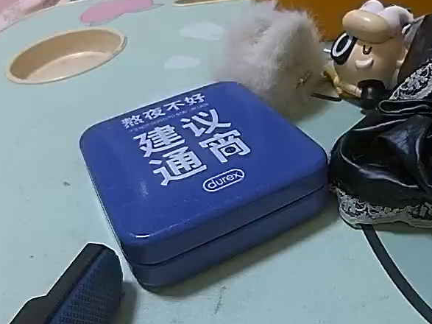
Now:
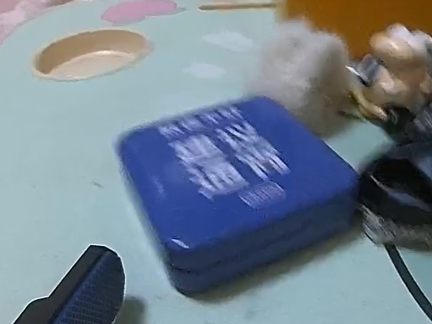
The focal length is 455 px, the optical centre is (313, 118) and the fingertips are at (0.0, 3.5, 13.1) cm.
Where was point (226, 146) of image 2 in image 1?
[189, 134]
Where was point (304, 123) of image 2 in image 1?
[273, 105]
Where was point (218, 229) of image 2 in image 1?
[180, 219]
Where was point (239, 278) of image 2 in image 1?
[207, 271]
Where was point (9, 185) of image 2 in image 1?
out of view
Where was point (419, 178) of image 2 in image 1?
[393, 154]
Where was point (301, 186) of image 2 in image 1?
[265, 169]
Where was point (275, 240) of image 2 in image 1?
[241, 228]
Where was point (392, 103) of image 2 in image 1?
[366, 79]
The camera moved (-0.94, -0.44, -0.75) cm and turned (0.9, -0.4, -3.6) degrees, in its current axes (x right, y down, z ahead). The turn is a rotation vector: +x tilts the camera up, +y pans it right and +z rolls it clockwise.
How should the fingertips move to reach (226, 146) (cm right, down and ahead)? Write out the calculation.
In image 1: (189, 134)
Lens distortion: small
With the camera's turn undone = (189, 134) rotated by (-0.9, 0.4, 3.6) degrees = (191, 133)
Disparity in x = 191 - 226 = -35 px
Pixels from centre = 191 - 313 = -122 px
Depth = (focal length · move right - pixels from centre · move ahead) / disparity = (455 · (-0.94) - (-122) · (-0.75)) / (-35) = (-427.7 - 91.5) / (-35) = -519.2 / (-35) = 14.8 cm
Right of the camera = (x - centre x) · depth / focal length = (226 - 313) · 14.8 / 455 = -2.8 cm
Down from the camera = (y - centre y) · depth / focal length = (146 - 118) · 14.8 / 455 = 0.9 cm
Offset = (right, down, depth) - fingertips = (-2.8, 0.9, 14.8) - (0.0, 3.5, 13.1) = (-2.8, -2.6, 1.7) cm
Is that point where the fingertips would close? no
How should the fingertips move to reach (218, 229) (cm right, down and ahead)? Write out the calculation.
In image 1: (180, 219)
Lens distortion: too large to triangulate
Depth by eye ≈ 11.8 cm
Right of the camera = (x - centre x) · depth / focal length = (218 - 313) · 11.8 / 455 = -2.5 cm
Down from the camera = (y - centre y) · depth / focal length = (229 - 118) · 11.8 / 455 = 2.9 cm
Offset = (right, down, depth) - fingertips = (-2.5, 2.9, 11.8) - (0.0, 3.5, 13.1) = (-2.5, -0.6, -1.3) cm
Is that point where the fingertips would close? maybe
